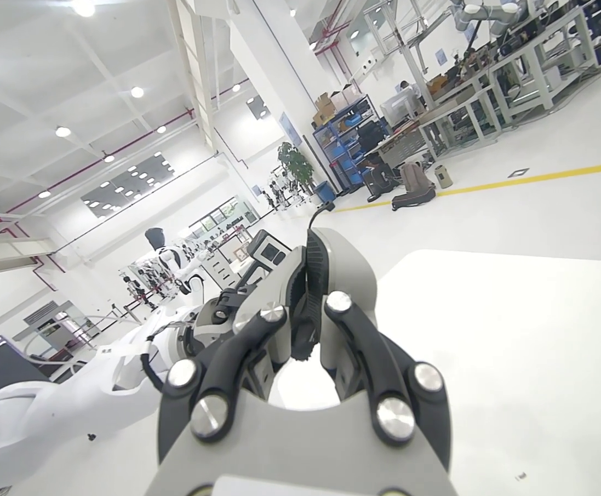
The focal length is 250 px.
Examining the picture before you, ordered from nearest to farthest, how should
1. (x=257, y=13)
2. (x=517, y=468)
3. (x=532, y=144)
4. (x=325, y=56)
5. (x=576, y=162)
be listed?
(x=517, y=468), (x=576, y=162), (x=532, y=144), (x=257, y=13), (x=325, y=56)

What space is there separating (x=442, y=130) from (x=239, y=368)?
14.793 feet

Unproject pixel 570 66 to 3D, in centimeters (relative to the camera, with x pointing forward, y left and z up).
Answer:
(289.9, -334.3, 225.5)

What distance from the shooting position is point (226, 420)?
58 mm

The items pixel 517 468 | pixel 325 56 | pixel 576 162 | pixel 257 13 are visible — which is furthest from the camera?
pixel 325 56

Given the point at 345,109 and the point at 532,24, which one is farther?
the point at 345,109

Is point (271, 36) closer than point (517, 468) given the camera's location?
No

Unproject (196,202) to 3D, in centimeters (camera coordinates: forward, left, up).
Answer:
(637.4, 270.2, 119.1)

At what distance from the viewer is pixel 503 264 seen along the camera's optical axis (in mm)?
527

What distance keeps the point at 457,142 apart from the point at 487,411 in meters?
4.27

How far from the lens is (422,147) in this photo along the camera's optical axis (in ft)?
12.70

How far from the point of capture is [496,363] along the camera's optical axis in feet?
1.25

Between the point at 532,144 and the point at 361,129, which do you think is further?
the point at 361,129

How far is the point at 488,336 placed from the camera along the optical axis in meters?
0.42

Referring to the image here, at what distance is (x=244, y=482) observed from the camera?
0.161ft

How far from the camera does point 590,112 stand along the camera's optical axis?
213.9 centimetres

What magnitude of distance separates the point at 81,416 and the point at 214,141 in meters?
6.91

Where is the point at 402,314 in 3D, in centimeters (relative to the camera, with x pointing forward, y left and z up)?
(58.3, -24.6, -16.0)

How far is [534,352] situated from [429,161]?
4.00 metres

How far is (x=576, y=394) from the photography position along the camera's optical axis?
0.30 meters

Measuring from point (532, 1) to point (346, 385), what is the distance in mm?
4501

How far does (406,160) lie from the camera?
3.87 m

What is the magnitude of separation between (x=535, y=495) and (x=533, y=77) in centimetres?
397.1
